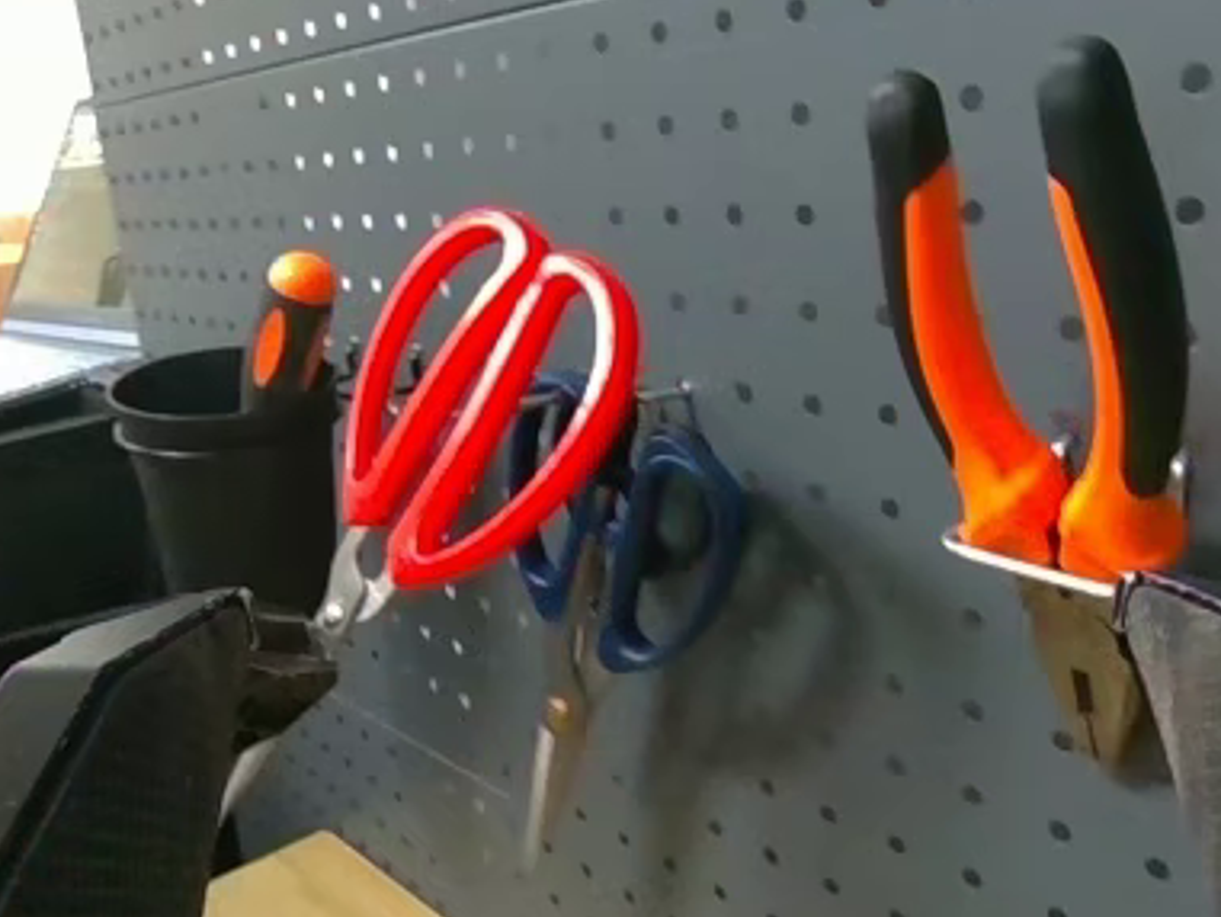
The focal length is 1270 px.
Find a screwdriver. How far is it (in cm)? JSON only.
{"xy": [283, 360], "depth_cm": 41.3}
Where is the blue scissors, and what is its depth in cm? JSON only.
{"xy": [620, 543], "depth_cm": 35.0}
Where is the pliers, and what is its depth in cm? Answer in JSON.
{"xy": [1068, 533], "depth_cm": 24.0}
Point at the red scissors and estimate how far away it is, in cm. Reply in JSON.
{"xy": [411, 469], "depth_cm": 27.6}
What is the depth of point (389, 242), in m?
0.46
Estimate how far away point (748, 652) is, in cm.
36.5
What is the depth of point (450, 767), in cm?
54.6
